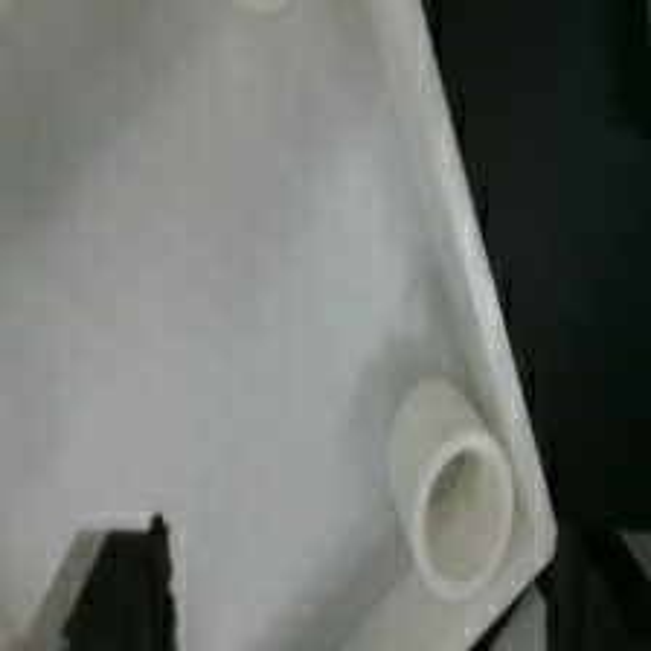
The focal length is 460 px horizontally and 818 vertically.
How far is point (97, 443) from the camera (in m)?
0.14
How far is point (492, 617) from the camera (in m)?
0.16
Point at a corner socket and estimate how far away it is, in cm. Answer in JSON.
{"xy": [460, 501], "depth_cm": 16.7}
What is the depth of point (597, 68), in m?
0.16
